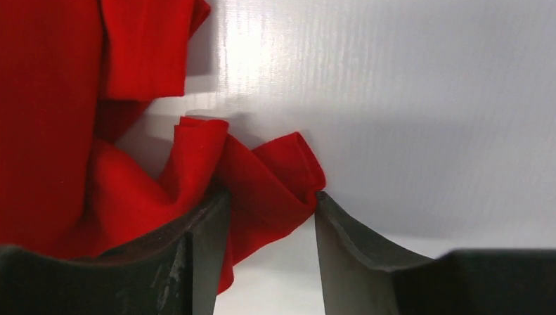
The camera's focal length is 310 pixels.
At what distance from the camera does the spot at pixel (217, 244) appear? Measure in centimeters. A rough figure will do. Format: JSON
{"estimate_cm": 12}
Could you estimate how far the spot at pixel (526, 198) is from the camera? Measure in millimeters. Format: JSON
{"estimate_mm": 136}
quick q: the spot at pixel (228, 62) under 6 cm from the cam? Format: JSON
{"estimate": false}
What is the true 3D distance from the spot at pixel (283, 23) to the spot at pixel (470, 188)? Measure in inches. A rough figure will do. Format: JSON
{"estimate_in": 4}
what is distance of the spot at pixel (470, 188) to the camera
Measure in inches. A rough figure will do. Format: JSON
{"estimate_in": 5}
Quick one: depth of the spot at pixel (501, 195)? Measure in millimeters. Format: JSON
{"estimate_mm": 138}
